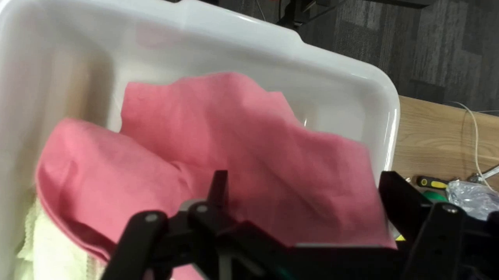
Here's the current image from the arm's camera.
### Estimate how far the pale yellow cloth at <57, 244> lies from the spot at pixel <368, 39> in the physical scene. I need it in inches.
62.1 in.

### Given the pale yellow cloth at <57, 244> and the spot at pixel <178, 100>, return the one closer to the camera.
The pale yellow cloth at <57, 244>.

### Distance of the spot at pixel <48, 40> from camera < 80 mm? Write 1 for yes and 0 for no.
0

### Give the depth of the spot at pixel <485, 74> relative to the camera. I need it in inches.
67.1 in.

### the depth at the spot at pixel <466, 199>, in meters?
0.645 m.

